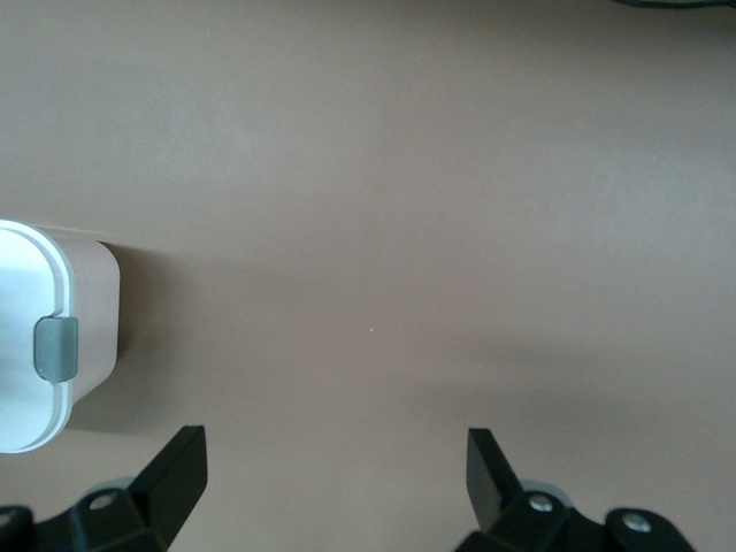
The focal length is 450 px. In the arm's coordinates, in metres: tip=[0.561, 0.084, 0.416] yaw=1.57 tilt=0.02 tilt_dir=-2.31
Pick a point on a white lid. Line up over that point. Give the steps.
White lid: pixel (39, 345)
Spot straight below the gripper: (364, 291)
Offset right in the picture ≈ -0.313 m
Offset up in the picture ≈ -0.028 m
Picture right, in the arm's axes = (cos(yaw), sin(yaw)) = (cos(1.57), sin(1.57)) = (0.001, 1.000)
Picture up, in the arm's axes = (-sin(yaw), cos(yaw)) = (-1.000, 0.001)
Move = offset right * picture right + offset up * picture up = -0.313 * (0.001, 1.000) + (-0.028) * (-1.000, 0.001) = (0.028, -0.313) m
New position = tip + move = (0.561, 0.084) + (0.028, -0.313) = (0.589, -0.229) m
Length of the move = sqrt(0.028^2 + (-0.313)^2) = 0.314 m
Lined up already (within 0.02 m)? 0.314 >= 0.02, so no
